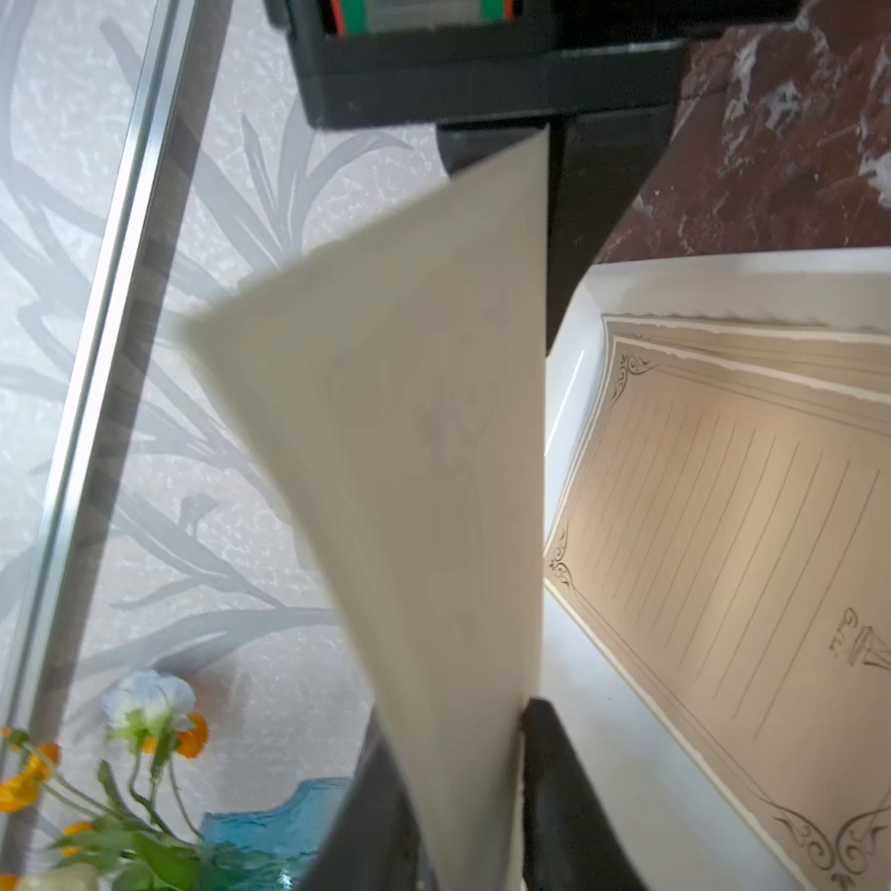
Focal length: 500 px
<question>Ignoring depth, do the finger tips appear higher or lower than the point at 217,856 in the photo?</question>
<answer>Higher.</answer>
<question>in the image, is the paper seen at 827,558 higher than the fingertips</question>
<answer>Yes.</answer>
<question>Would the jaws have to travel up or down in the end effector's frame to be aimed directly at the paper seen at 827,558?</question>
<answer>Down.</answer>
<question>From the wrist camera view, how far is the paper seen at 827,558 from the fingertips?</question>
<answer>19.9 centimetres.</answer>
